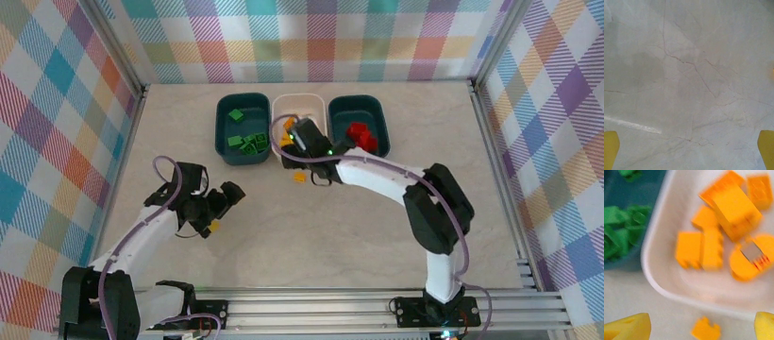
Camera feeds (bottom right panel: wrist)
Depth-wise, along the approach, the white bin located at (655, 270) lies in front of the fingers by 74 mm.
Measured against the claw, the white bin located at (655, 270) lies left.
